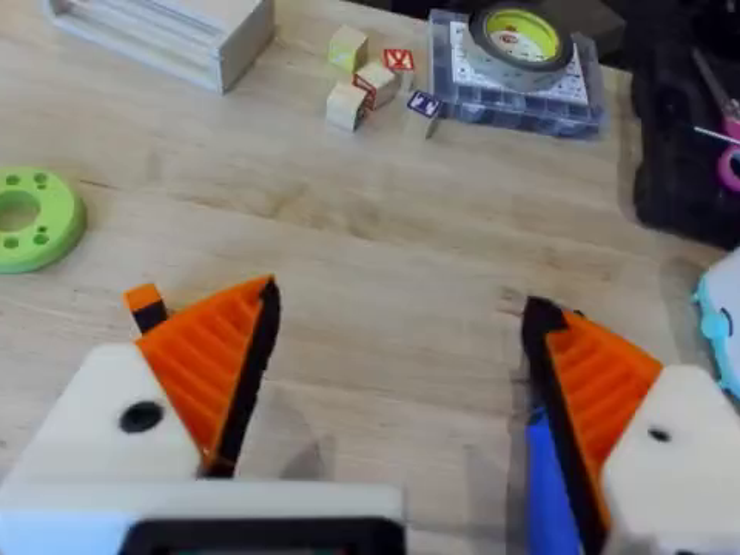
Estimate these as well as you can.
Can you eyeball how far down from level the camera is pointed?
60°
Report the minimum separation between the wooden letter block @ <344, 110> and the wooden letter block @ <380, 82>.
1.0 cm
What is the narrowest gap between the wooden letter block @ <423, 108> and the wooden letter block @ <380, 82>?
2.2 cm
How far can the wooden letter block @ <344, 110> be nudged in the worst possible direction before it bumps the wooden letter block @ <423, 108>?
4.1 cm
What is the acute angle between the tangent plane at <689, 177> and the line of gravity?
82°
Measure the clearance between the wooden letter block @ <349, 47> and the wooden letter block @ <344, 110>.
5.2 cm
